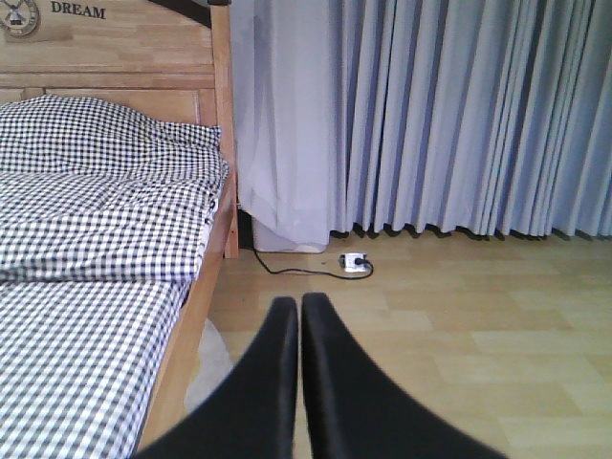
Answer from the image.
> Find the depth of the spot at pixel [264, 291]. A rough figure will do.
About 71 inches.
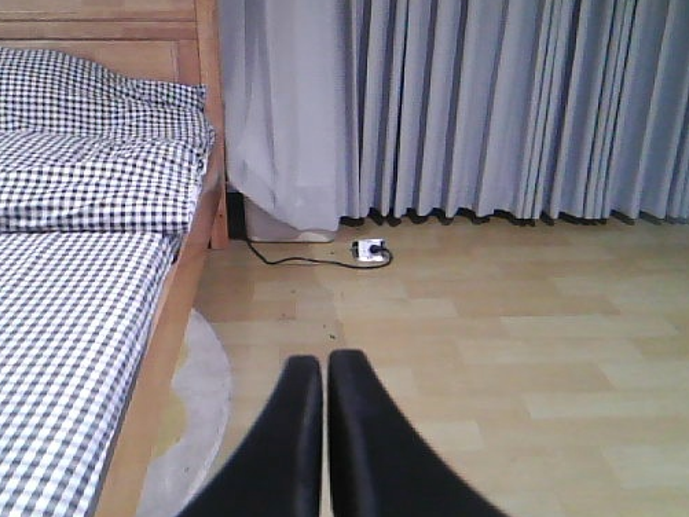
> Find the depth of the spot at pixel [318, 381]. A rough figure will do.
About 4 inches.
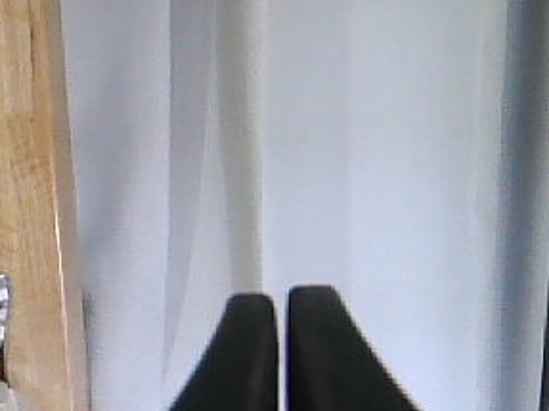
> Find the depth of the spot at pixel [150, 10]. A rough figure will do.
About 33 inches.
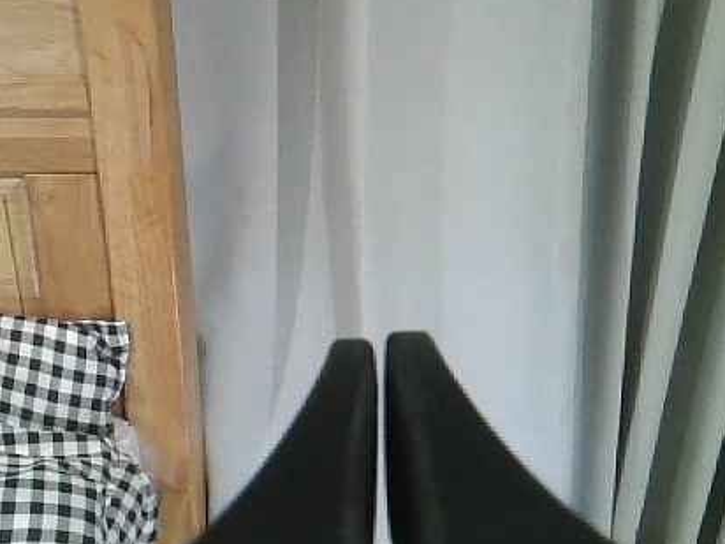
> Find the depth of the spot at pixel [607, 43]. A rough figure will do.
About 35 inches.
